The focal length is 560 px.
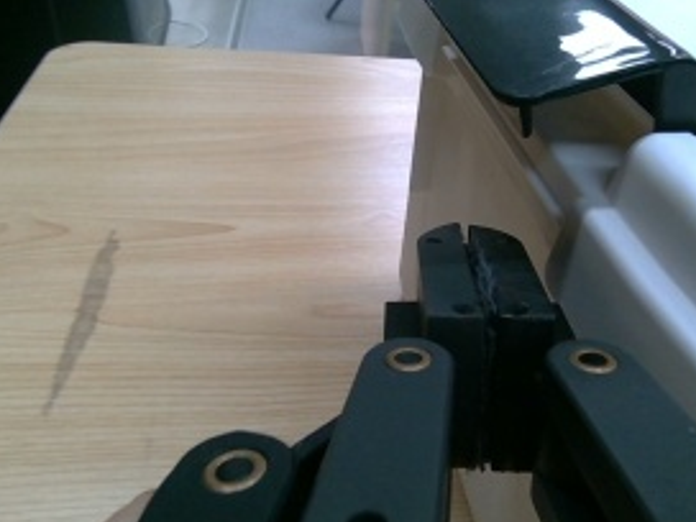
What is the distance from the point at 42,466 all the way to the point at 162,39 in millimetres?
1794

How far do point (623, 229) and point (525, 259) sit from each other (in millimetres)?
17

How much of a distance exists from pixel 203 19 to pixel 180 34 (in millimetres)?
158

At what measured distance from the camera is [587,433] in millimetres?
60

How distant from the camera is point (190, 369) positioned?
0.215 meters

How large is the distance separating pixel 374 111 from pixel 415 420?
0.322 m

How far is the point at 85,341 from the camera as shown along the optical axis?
8.70 inches

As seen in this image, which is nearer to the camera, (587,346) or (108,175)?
(587,346)

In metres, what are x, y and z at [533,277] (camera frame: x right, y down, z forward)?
(0.031, 0.003, 0.089)

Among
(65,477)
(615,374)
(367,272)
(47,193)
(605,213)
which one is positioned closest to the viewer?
(615,374)

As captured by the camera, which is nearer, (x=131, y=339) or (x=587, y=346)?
(x=587, y=346)

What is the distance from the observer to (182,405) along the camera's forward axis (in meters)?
0.204

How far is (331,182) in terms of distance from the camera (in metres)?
0.303

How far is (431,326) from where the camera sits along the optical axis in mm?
80

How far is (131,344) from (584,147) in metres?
0.184

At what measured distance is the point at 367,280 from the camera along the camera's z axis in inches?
9.96

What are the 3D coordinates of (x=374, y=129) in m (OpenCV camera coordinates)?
(0.018, -0.082, 0.346)

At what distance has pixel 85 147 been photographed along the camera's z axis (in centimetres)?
31.0

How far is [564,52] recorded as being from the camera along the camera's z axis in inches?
3.44

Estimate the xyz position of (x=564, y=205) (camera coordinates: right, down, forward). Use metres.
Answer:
(0.038, -0.010, 0.094)

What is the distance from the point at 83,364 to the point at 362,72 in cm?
27.4

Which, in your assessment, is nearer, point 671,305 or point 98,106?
point 671,305

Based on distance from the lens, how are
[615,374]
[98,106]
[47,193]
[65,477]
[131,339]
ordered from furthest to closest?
1. [98,106]
2. [47,193]
3. [131,339]
4. [65,477]
5. [615,374]
